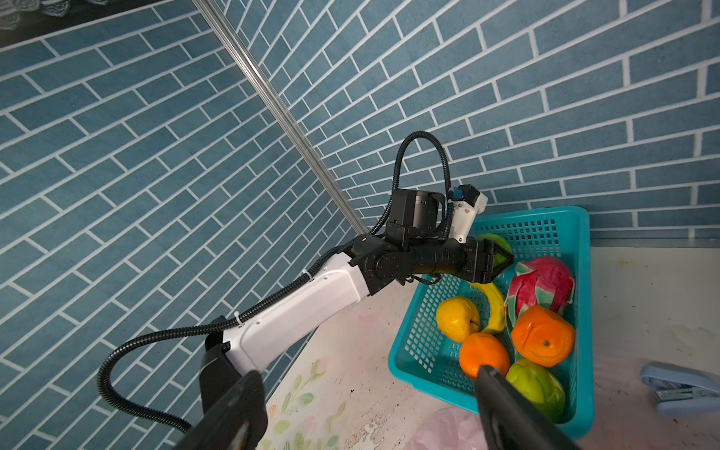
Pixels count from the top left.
> Is the strip of image to the left of the dragon fruit @ 543,283 wider than the strip to its right?
yes
> To get the green fruit @ 531,378 centred in the shot as soon as possible, should the camera turn left or right?
right
